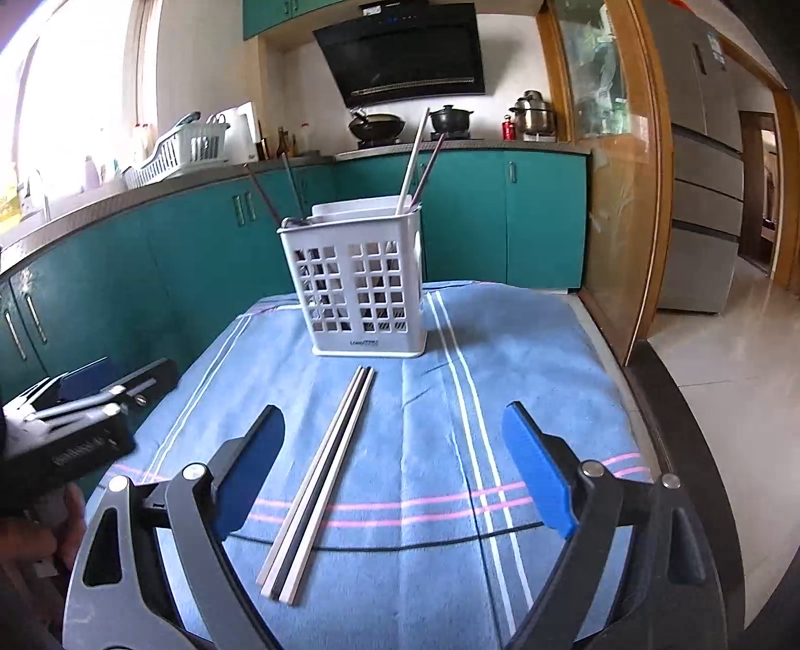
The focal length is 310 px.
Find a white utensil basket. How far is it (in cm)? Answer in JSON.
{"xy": [360, 285], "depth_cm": 31.3}
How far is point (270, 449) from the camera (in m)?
0.095
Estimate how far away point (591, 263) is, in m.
1.276
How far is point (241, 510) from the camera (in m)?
0.068
